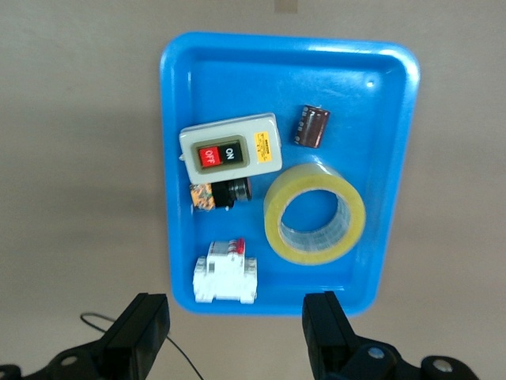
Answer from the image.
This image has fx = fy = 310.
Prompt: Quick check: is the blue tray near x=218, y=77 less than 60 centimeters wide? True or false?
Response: True

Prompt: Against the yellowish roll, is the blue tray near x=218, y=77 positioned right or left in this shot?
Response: left

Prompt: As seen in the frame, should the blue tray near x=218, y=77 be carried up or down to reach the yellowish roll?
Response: down

